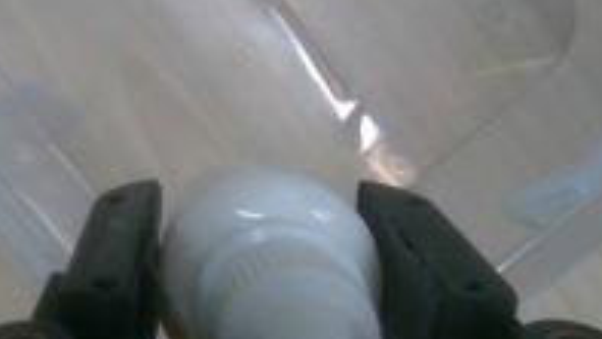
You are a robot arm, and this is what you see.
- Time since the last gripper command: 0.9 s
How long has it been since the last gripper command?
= 0.9 seconds
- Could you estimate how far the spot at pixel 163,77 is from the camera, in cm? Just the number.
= 22.7
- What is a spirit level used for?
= It is used to check whether a surface is perfectly horizontal or vertical.
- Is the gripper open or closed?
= It is partly open, with its fingers on either side of a white object.
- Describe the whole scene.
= Two dark gripper fingers come in from the bottom of the view, with a smooth, rounded white object between them. Behind it are clear plastic pieces or a clear container with shiny edges, over a pale surface that looks like wood. The picture is rather blurry.
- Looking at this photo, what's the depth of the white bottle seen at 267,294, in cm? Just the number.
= 7.5
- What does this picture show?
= A close-up from a gripper's camera shows a rounded white object with a ridged ring between two dark fingers, with clear plastic on a pale surface behind it.
